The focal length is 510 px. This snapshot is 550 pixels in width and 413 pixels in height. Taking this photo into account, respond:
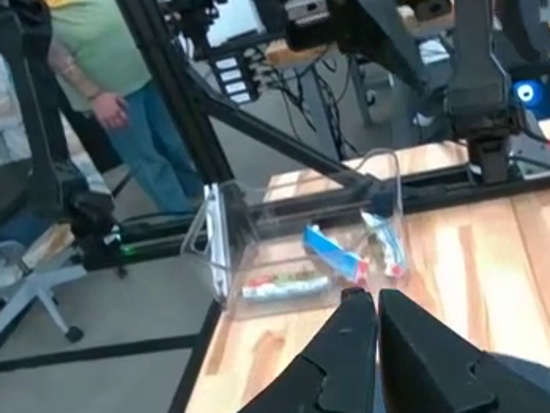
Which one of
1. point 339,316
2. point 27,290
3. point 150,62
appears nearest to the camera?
point 339,316

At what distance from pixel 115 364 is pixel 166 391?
0.305 metres

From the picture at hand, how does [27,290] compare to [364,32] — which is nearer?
[364,32]

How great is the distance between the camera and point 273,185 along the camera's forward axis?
868mm

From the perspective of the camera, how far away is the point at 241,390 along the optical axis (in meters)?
0.533

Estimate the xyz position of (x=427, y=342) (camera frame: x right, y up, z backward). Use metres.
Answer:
(0.024, -0.021, -0.077)

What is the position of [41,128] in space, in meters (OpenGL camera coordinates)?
(-0.308, 0.103, -0.729)

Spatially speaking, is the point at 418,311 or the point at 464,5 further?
the point at 464,5

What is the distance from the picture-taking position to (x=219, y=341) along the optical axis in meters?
0.607

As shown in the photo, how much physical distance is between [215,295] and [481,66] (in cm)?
43.4

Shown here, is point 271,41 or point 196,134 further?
point 271,41

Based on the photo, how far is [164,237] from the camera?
0.837 meters

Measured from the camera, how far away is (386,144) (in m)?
2.318

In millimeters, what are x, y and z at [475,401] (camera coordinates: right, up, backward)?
(24, -24, -59)

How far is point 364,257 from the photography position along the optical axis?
2.011 feet

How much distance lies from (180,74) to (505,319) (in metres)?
0.458

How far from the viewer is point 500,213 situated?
61.8 centimetres

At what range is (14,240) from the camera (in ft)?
6.493

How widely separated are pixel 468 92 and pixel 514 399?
575mm

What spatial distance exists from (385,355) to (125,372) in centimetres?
197.8

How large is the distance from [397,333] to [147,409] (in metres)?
1.800

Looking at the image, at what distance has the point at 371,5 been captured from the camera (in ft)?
0.841

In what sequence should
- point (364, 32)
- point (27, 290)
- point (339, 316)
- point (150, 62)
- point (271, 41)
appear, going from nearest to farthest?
point (339, 316), point (364, 32), point (150, 62), point (271, 41), point (27, 290)
